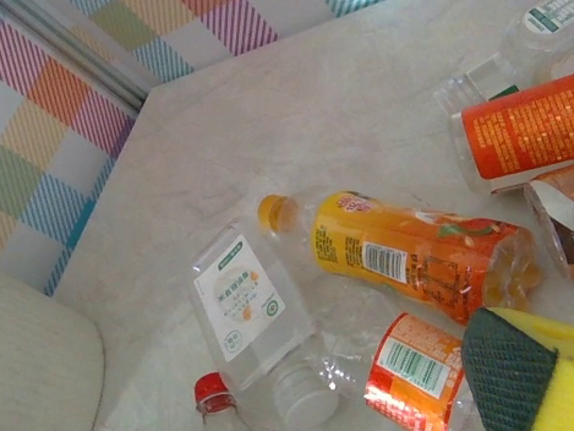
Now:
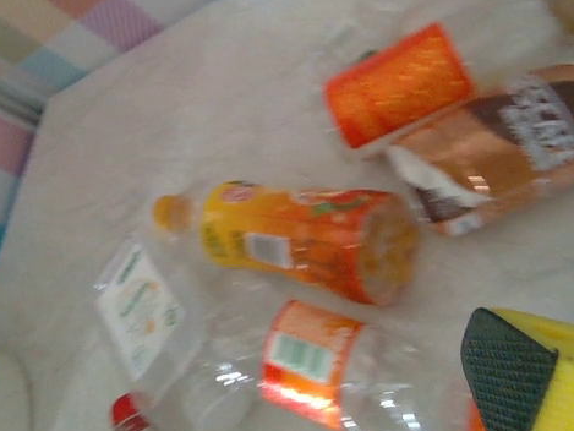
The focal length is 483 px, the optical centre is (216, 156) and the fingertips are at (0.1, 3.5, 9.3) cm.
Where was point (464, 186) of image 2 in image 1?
out of view
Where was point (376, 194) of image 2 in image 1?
[506, 226]
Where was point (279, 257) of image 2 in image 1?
[394, 270]
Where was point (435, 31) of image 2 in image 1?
out of view
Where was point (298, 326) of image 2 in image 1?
[412, 337]
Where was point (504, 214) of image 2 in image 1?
out of view
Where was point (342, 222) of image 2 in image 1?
[471, 246]
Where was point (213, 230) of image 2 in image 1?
[325, 234]
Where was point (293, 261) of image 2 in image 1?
[409, 276]
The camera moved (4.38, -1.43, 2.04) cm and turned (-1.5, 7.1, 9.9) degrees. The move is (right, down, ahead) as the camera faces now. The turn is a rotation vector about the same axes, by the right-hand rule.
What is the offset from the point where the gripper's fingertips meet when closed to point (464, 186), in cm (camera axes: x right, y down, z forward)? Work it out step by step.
Same point in image 1: out of view, so can't triangulate
Depth by eye ≈ 22.6 cm
Right of the camera = (x − centre x) × depth ÷ focal length = (464 − 216) × 22.6 ÷ 483 = 11.6 cm
Down from the camera = (y − centre y) × depth ÷ focal length = (186 − 156) × 22.6 ÷ 483 = 1.4 cm
From the fingertips = (right, down, depth) − fingertips = (11.6, 1.4, 22.6) − (0.1, 3.5, 9.3) = (11.5, -2.1, 13.3) cm
Would the fingertips close on that exact spot? no
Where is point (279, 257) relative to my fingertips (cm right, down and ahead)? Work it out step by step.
Same point in image 1: (394, 270)
Lens distortion: small
With the camera's turn undone = (394, 270) rotated by (1.5, -7.1, -9.9) degrees = (343, 227)
Parallax in x = 343 − 279 = 64 px
Pixels from centre = 343 − 216 = 127 px
Depth = (focal length × move right − pixels from centre × move ahead) ÷ parallax = (483 × 4.38 − 127 × 2.04) ÷ 64 = (2115.54 − 259.08) ÷ 64 = 1856.46 ÷ 64 = 29.0 cm
Right of the camera = (x − centre x) × depth ÷ focal length = (279 − 216) × 29.0 ÷ 483 = 3.8 cm
Down from the camera = (y − centre y) × depth ÷ focal length = (257 − 156) × 29.0 ÷ 483 = 6.1 cm
From the fingertips = (right, down, depth) − fingertips = (3.8, 6.1, 29.0) − (0.1, 3.5, 9.3) = (3.7, 2.6, 19.7) cm
Would the fingertips close on that exact spot? no
